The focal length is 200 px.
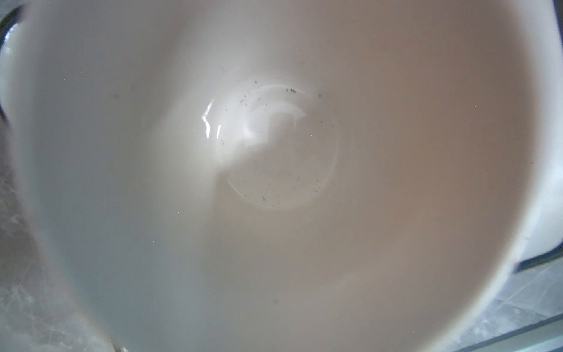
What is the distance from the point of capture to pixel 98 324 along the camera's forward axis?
43 millimetres

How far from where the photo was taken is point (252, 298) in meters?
0.07

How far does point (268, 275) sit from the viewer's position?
0.07 m

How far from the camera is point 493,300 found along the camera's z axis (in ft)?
0.51

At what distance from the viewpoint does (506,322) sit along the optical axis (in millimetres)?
159

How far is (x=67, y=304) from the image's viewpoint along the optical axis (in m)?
0.16

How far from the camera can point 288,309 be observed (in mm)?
70

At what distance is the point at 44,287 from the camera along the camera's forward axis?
0.530 feet
